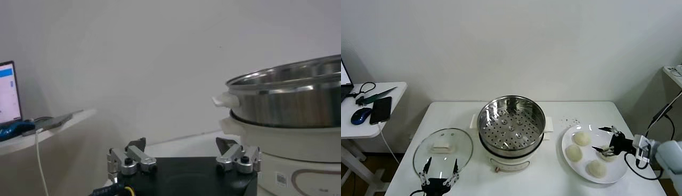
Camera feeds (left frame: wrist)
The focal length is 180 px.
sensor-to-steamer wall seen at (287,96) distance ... 0.253m
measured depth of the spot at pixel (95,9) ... 0.679m
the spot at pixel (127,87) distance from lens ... 0.717m
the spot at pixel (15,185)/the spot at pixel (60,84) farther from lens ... The spot at pixel (15,185)
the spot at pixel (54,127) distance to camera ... 0.421m
